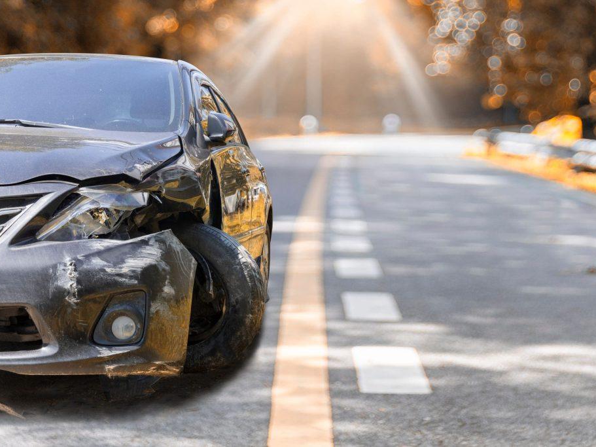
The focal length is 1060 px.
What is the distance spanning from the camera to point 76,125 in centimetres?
474

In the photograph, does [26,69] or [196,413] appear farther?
[26,69]

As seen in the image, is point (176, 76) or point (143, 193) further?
point (176, 76)

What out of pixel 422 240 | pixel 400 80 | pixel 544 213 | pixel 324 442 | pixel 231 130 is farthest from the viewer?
pixel 400 80

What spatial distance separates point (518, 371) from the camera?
186 inches

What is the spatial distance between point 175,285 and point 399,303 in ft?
9.31

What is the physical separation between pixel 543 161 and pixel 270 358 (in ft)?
64.5

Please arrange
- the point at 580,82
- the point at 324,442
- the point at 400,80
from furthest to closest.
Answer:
the point at 400,80 → the point at 580,82 → the point at 324,442

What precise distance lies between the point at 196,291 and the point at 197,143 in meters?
0.73

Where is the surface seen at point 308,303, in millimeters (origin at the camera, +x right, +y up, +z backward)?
(63, -483, -6376)

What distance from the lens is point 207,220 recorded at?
450cm

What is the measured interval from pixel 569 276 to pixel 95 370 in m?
4.78

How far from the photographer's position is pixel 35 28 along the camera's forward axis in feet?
57.5

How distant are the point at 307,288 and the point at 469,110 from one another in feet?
218

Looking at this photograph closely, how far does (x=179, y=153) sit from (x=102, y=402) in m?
1.04

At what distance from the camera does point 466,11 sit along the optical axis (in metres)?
36.0

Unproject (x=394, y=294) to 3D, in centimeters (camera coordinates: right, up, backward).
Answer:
(61, -45, -673)

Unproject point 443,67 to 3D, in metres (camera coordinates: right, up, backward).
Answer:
(7.35, 7.88, -53.54)

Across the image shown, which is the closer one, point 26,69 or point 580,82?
point 26,69

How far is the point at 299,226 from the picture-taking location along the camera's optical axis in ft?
36.3

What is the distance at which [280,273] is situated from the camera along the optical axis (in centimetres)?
760

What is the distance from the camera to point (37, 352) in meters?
3.63

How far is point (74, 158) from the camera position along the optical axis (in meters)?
3.86
